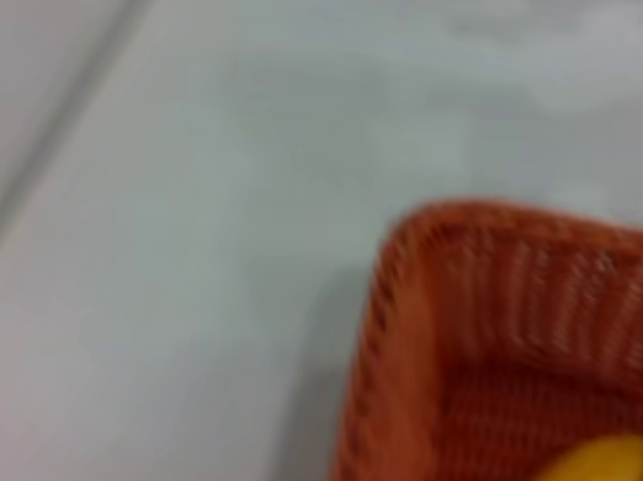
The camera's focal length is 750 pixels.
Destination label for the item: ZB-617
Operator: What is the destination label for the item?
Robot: ZB-617
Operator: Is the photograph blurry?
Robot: Yes, it is blurry.
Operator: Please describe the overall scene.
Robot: A reddish-orange basket stands on a pale, slightly reflective surface, with part of a yellow object visible inside it. The basket extends beyond the edge of the view, and the rest of the surface in view appears mostly empty. The whole image is out of focus.
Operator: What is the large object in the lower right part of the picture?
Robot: It is a reddish-orange basket with a woven or ribbed texture.
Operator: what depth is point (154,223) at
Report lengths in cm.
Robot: approx. 44.4 centimeters
